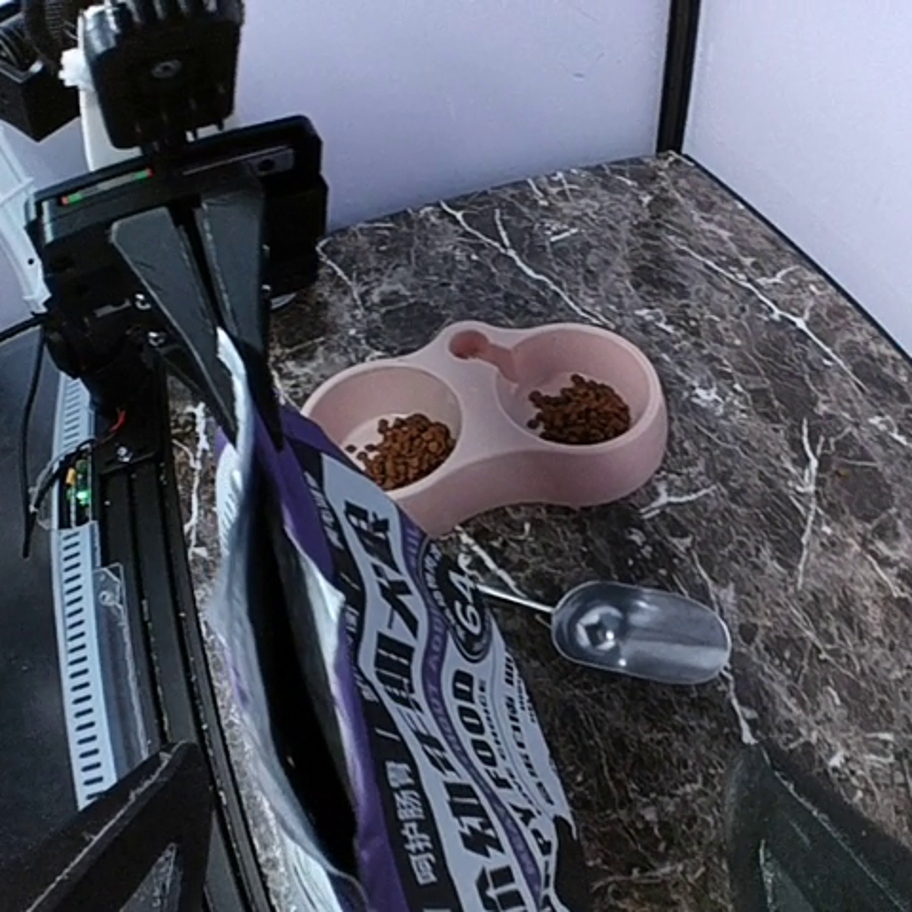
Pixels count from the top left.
Query: if the hand moves 89 centimeters straight ahead, does it still fall short of the pink double bowl @ x=472, y=380
[A] Yes
[B] No
Result: B
Query: if the hand moves 30 centimeters straight ahead, does it still fall short of the metal scoop @ x=637, y=631
[A] No
[B] Yes
Result: A
Query: Does the end effector need a leftward or rightward shift to align with the metal scoop @ x=637, y=631?
[A] right
[B] left
Result: A
Query: What side-to-side motion aligns the claw with the pink double bowl @ x=472, y=380?
Result: Right by 0.4 centimeters.
